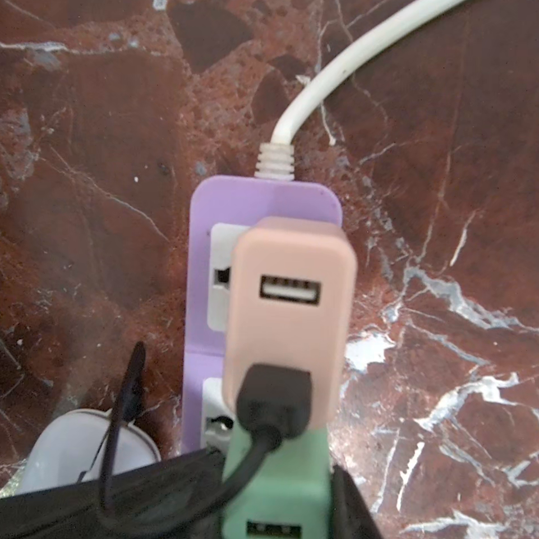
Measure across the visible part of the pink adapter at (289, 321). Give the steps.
Actual size ≈ 2.5 cm
Opposite edges: (227, 314), (348, 328)
Size in pixels = √((348 − 227)² + (328 − 314)²) = 122 px
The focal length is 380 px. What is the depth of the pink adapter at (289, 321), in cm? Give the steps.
Distance = focal length × actual size ÷ size in pixels = 380 × 2.5 ÷ 122 = 7.8 cm
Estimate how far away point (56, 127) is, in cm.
15.4
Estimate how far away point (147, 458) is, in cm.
15.7
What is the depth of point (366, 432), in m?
0.161
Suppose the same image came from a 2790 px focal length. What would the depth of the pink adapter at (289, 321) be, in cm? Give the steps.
Distance = focal length × actual size ÷ size in pixels = 2790 × 2.5 ÷ 122 = 57.2 cm
